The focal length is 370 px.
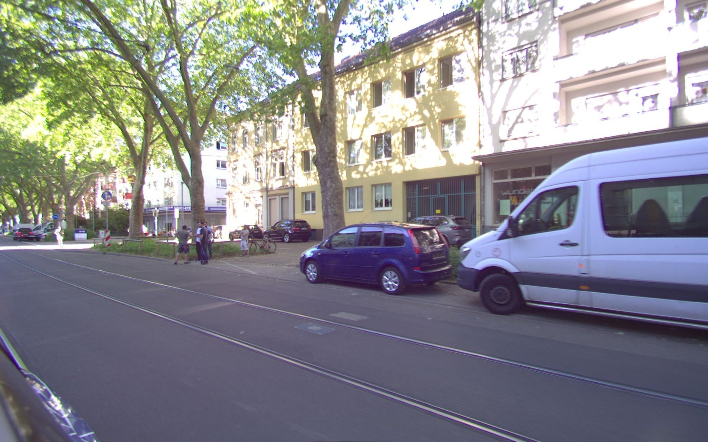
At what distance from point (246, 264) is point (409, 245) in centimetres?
884

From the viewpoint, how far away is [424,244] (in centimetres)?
802

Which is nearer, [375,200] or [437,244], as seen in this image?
[437,244]

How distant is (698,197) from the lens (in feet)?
14.9

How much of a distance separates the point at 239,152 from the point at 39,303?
108 ft

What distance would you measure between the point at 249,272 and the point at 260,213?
24.3m

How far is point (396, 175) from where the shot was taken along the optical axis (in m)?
24.2

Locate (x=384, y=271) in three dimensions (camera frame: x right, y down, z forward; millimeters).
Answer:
(803, 1119, 8190)

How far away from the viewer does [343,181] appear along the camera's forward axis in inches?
528

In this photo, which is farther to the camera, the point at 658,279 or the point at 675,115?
the point at 675,115

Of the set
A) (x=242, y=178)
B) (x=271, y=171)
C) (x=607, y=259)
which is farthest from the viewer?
(x=242, y=178)

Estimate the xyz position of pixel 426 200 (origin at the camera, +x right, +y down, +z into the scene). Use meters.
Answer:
(5.38, -1.30, 25.58)

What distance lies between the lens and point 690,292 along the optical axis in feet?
15.1

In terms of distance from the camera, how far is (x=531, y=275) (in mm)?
5920

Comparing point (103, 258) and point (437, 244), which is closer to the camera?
point (437, 244)

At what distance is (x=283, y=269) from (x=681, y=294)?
10.6m

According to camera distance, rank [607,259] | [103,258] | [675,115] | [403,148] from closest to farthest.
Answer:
[607,259], [675,115], [103,258], [403,148]

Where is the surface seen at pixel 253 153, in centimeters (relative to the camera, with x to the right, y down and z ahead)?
(-950, -646, 3668)

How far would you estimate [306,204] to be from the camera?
31.7m

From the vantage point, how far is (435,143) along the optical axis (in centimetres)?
2217

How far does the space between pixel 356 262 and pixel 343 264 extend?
432mm

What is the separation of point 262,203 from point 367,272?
2834 centimetres

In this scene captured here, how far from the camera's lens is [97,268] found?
1365 cm
